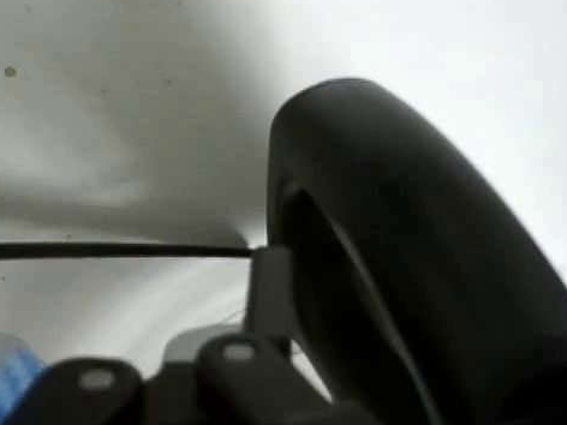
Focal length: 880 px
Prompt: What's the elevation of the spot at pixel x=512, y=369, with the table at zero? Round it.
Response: 0.11 m

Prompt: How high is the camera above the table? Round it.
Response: 0.21 m

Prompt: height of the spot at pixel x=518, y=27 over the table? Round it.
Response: 0.00 m

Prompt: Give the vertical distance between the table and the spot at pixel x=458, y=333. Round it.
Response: 0.10 m

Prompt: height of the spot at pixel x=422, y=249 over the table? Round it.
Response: 0.09 m

